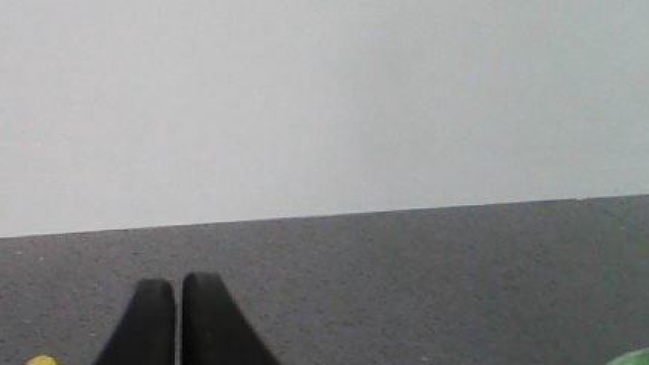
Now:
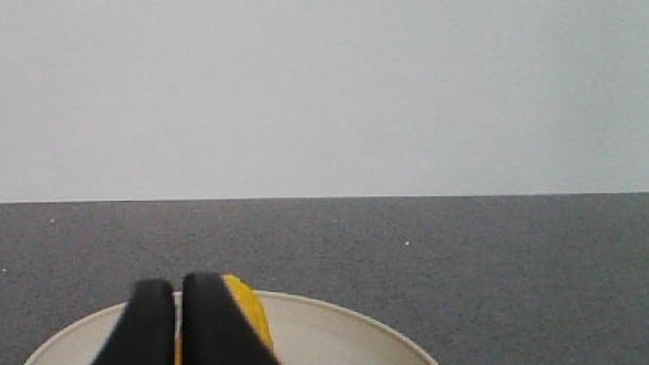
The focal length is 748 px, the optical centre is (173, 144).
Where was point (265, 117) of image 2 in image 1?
[85, 150]
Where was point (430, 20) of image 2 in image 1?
[241, 56]
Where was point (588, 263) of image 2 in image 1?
[374, 293]
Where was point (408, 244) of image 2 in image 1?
hidden
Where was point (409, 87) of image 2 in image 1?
[222, 118]
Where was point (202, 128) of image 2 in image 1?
[22, 163]
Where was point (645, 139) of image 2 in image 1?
[424, 159]
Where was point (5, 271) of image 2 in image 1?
out of view
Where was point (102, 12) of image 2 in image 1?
out of view
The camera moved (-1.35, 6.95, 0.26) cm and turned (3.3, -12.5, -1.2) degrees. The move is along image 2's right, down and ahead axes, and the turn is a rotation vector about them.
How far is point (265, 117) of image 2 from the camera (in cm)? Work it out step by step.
Match in image 1: (85, 150)
Lens distortion: small
Corrected for the turn = (85, 150) rotated by (-3.3, 12.5, 1.2) degrees = (248, 193)
Shift in y = 193 - 117 = 76 px
Pixels from centre = 193 - 144 = 49 px
Depth = (focal length * move down - pixels from centre * move ahead) / shift = (748 * 6.95 - 49 * 0.26) / 76 = (5198.6 - 12.74) / 76 = 5185.86 / 76 = 68.2 cm
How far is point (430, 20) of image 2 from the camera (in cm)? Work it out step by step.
Match in image 1: (241, 56)
Lens distortion: small
Corrected for the turn = (241, 56) rotated by (-3.3, 12.5, 1.2) degrees = (412, 100)
Shift in y = 100 - 20 = 80 px
Pixels from centre = 100 - 144 = -44 px
Depth = (focal length * move down - pixels from centre * move ahead) / shift = (748 * 6.95 - (-44) * 0.26) / 80 = (5198.6 - (-11.44)) / 80 = 5210.04 / 80 = 65.1 cm
